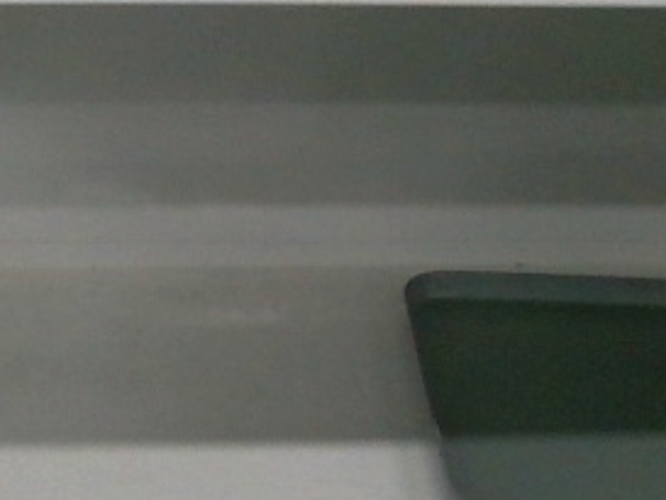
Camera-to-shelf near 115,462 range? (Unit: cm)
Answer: 48.9 cm
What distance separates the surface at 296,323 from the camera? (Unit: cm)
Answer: 62.7 cm
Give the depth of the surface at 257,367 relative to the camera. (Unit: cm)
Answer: 58.1 cm
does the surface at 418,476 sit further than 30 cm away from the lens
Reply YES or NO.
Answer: YES
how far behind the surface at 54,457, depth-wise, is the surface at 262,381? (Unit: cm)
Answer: 8.2 cm
